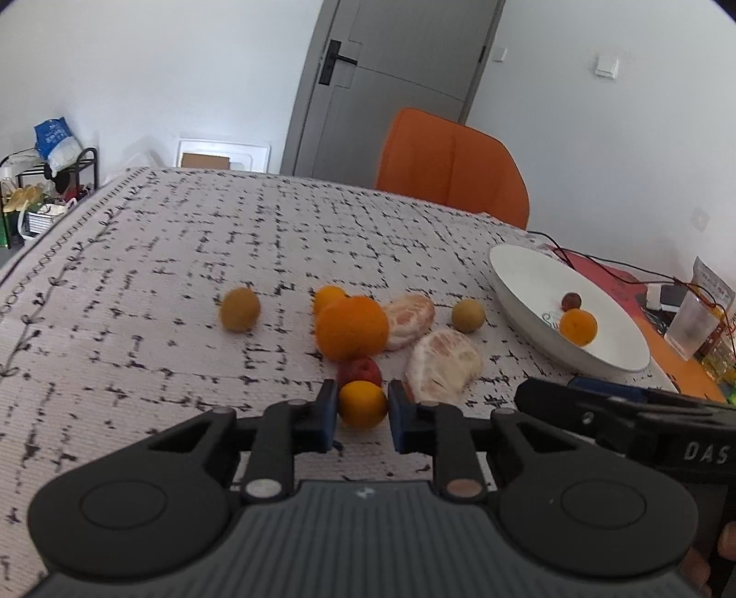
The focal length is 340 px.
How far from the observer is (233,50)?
114.5 centimetres

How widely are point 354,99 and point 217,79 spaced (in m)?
0.666

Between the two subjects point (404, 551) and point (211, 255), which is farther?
point (211, 255)

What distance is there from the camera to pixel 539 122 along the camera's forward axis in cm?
110.8

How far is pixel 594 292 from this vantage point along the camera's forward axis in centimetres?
35.3

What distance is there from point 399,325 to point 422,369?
0.127 feet

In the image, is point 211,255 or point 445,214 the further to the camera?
point 445,214

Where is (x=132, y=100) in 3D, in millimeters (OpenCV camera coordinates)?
(-1116, -988, 1128)

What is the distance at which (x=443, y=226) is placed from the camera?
0.446 metres

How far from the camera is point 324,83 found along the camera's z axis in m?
1.344

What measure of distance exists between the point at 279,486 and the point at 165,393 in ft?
0.393

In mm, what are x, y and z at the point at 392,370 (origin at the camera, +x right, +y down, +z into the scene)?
(16, 39, 208)

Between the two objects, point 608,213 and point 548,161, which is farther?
point 548,161

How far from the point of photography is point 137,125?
3.968 ft

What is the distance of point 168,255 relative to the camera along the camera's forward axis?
23.3 centimetres

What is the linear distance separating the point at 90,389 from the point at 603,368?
342 millimetres

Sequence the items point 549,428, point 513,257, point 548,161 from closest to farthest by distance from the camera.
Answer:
point 549,428
point 513,257
point 548,161

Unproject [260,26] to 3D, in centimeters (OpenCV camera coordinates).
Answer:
(-47.3, -126.6, 110.4)

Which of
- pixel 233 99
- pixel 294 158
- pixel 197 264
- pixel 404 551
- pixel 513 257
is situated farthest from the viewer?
pixel 294 158

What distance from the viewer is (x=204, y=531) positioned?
1.73 inches

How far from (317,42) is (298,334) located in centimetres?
159.0

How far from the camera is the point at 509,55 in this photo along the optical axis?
1221 mm

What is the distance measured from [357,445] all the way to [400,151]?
2.171 feet
